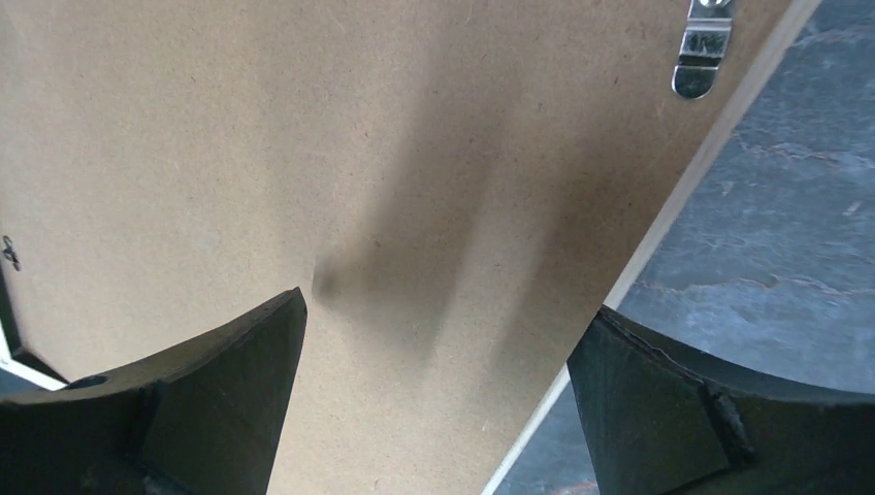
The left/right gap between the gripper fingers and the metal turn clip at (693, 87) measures 2.3 in to the right.
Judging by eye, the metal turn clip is 3.8 in from the camera.
